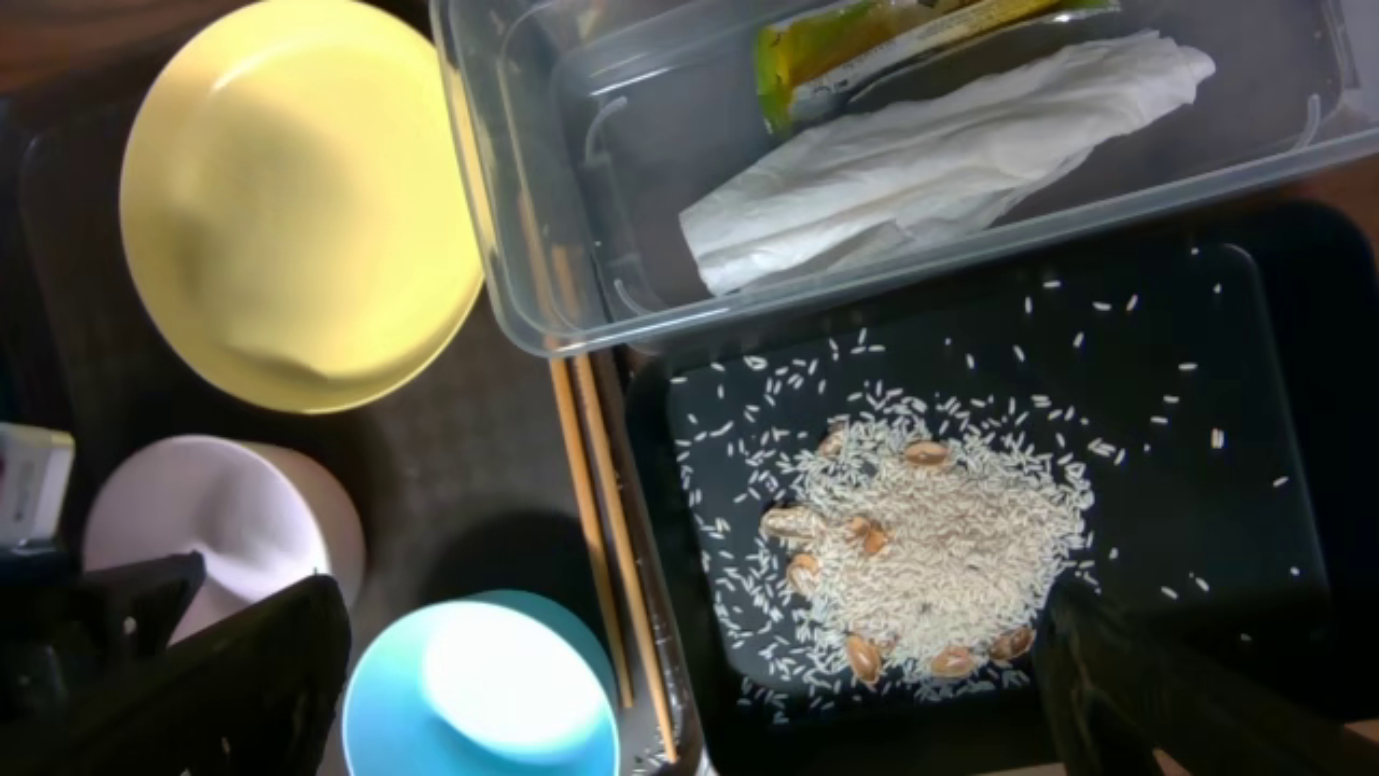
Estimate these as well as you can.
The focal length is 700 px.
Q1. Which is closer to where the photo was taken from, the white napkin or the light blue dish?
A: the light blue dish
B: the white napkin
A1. B

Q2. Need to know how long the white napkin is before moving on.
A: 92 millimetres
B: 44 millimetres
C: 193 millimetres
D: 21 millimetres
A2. C

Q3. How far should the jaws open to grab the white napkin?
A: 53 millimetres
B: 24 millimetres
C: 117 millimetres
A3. A

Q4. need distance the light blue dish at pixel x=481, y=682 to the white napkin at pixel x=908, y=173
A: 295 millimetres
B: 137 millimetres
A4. A

